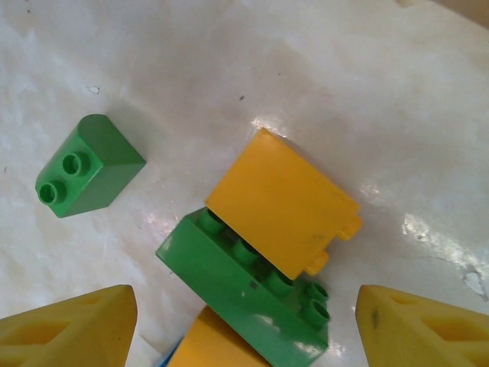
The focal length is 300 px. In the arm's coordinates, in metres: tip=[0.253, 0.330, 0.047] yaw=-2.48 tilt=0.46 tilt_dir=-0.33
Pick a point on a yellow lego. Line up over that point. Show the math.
Yellow lego: at (279, 202)
Going straight down, the gripper lands at: (251, 292)
Offset right in the image ≈ 0.009 m
Offset up in the image ≈ 0.030 m
Image right, in the arm's axes = (cos(yaw), sin(yaw)) = (cos(-2.48), sin(-2.48)) = (-0.789, -0.614)
Image up, in the arm's axes = (-sin(yaw), cos(yaw)) = (0.614, -0.789)
Move = offset right × image right + offset up × image up = 0.009 × (-0.789, -0.614) + 0.030 × (0.614, -0.789) = (0.011, -0.029) m
Goal = tip + move = (0.253, 0.330) + (0.011, -0.029) = (0.264, 0.301) m
Length of the move = √(0.011² + (-0.029)²) = 0.031 m
Lined up to begin with (within 0.02 m)? 0.031 ≥ 0.02, so no
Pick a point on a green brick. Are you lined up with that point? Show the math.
Green brick: at (95, 162)
Going straight down, the gripper lands at: (251, 292)
Offset right in the image ≈ -0.059 m
Offset up in the image ≈ 0.042 m
Image right, in the arm's axes = (cos(yaw), sin(yaw)) = (cos(-2.48), sin(-2.48)) = (-0.789, -0.614)
Image up, in the arm's axes = (-sin(yaw), cos(yaw)) = (0.614, -0.789)
Move = offset right × image right + offset up × image up = -0.059 × (-0.789, -0.614) + 0.042 × (0.614, -0.789) = (0.072, 0.003) m
Goal = tip + move = (0.253, 0.330) + (0.072, 0.003) = (0.325, 0.333) m
Length of the move = √(0.072² + 0.003²) = 0.072 m
Lined up (within 0.02 m)? 0.072 ≥ 0.02, so no
